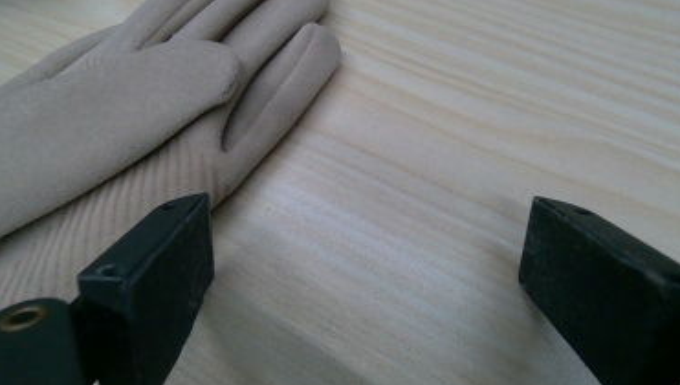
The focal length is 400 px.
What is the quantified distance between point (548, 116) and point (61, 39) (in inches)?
6.85

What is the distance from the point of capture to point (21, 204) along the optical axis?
0.288 ft

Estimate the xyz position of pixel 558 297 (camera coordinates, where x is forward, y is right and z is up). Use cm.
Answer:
(8.0, 4.3, -2.1)

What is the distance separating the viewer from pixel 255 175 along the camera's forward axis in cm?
11.8

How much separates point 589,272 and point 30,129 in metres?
0.139

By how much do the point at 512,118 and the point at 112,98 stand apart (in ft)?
0.398

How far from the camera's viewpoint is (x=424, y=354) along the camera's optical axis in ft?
0.317

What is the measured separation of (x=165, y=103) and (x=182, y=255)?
41 mm

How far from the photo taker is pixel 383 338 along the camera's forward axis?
98 mm

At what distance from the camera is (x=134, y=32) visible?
12.2cm

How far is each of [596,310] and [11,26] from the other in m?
0.201

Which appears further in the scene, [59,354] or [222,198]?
[222,198]

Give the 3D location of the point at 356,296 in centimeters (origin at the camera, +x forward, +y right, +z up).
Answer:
(10.3, 0.4, -2.7)

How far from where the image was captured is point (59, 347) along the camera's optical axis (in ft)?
0.153

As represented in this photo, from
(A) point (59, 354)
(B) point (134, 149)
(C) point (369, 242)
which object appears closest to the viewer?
(A) point (59, 354)

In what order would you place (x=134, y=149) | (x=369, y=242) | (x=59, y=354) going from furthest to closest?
(x=369, y=242) → (x=134, y=149) → (x=59, y=354)

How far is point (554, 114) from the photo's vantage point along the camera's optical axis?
0.432 feet

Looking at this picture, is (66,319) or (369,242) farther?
(369,242)

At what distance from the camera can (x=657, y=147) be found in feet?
0.413

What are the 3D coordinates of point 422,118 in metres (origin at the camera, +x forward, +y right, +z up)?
(0.130, 0.027, 0.024)

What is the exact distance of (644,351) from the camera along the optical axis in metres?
0.063

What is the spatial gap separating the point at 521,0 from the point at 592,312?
134 mm

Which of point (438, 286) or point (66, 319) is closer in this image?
point (66, 319)
